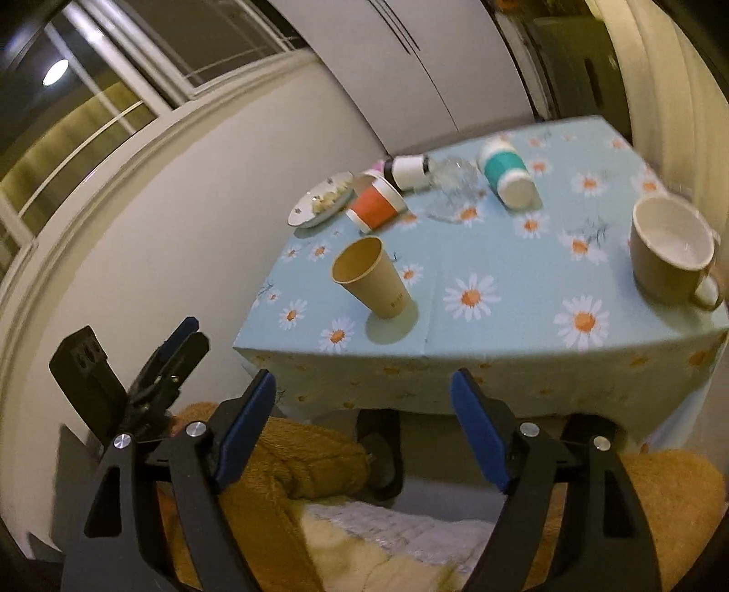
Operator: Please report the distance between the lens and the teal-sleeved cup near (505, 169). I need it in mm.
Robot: 312 millimetres
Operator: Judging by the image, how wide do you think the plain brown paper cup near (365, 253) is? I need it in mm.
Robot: 57 millimetres
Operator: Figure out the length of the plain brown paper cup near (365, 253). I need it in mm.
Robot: 102 millimetres
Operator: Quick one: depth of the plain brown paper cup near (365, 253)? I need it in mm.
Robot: 340 millimetres
